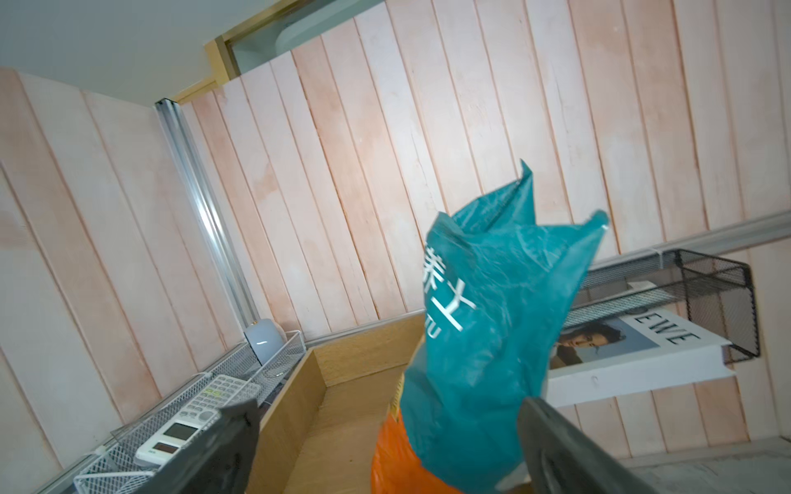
the teal bag near column 504, row 268 distance (gripper tips):
9 centimeters
